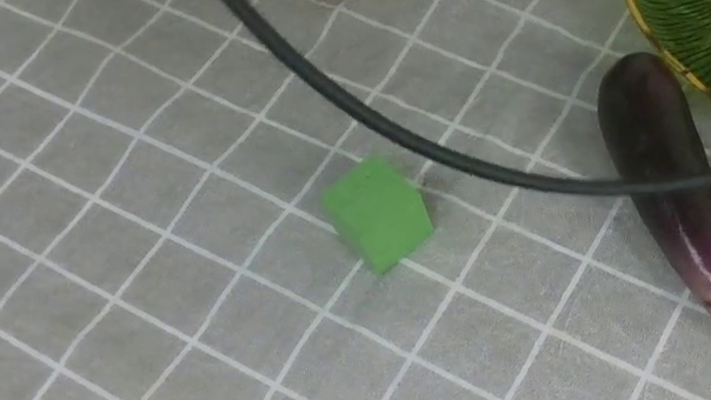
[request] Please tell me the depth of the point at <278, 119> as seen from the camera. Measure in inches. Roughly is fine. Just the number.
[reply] 22
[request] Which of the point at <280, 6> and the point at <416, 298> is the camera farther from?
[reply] point at <280, 6>
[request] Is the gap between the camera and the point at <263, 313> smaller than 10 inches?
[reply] No.
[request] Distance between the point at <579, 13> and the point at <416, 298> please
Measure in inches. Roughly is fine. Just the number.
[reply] 7
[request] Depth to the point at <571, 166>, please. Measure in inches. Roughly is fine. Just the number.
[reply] 20
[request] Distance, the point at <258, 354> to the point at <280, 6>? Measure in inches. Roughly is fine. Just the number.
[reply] 8
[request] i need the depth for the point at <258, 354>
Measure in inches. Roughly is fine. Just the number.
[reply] 20
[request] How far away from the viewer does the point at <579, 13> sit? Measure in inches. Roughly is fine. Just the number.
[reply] 22
